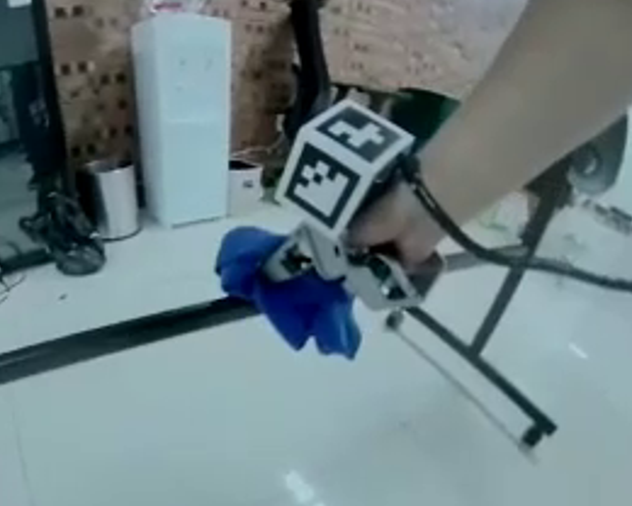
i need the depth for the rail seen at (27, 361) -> 10.4 inches
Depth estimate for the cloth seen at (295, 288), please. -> 15.6 inches
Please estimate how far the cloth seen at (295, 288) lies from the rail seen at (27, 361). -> 11.1 inches
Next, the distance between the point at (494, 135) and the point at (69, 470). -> 29.8 inches
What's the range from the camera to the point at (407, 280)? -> 13.3 inches
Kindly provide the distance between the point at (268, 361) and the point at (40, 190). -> 37.7 inches
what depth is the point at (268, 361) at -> 35.5 inches
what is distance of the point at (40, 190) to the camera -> 41.7 inches
